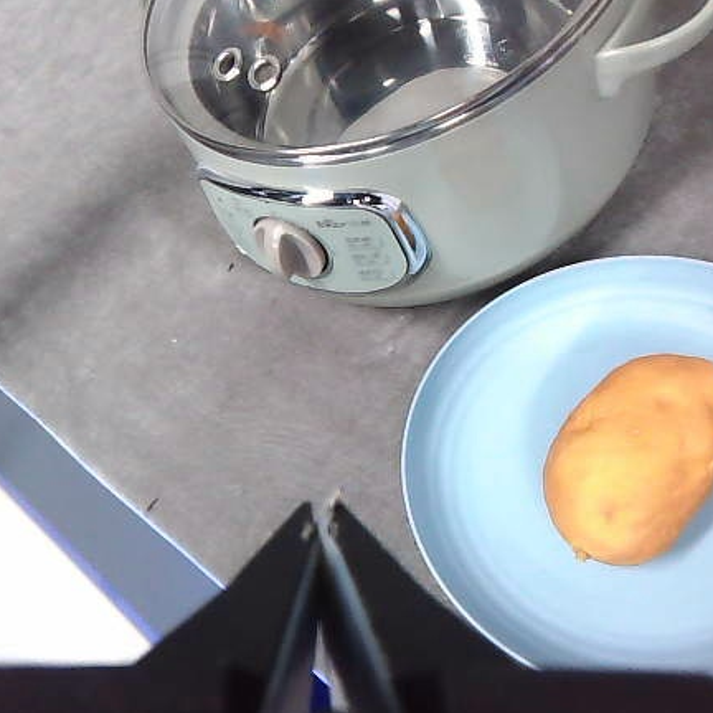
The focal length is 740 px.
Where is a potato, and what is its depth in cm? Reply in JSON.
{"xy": [636, 458], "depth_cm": 28.5}
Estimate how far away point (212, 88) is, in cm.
40.2
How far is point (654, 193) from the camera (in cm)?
40.1
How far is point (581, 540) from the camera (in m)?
0.29
